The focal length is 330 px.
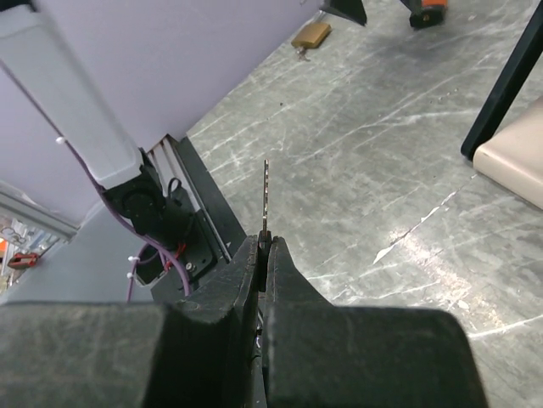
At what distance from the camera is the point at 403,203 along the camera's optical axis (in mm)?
365

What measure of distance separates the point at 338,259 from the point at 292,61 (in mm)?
430

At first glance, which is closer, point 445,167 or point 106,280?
point 445,167

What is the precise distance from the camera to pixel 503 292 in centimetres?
27.5

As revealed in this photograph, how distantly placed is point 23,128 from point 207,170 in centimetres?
35.0

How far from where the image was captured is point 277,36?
71.7 centimetres

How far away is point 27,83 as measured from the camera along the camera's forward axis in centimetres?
31.5

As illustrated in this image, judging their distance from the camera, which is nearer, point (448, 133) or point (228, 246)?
point (448, 133)

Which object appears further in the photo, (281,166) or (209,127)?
(209,127)

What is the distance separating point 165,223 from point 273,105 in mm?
279

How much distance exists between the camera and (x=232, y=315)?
0.062 meters

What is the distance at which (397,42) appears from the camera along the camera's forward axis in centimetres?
50.9

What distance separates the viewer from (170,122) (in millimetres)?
724

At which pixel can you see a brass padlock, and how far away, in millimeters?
(312, 35), 621 millimeters

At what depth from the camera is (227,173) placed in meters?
0.561

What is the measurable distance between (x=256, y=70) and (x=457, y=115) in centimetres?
43.1

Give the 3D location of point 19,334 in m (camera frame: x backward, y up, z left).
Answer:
(-0.032, -0.013, 0.025)

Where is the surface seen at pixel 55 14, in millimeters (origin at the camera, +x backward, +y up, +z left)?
(-539, 307, 363)

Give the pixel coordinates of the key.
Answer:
[265,194]
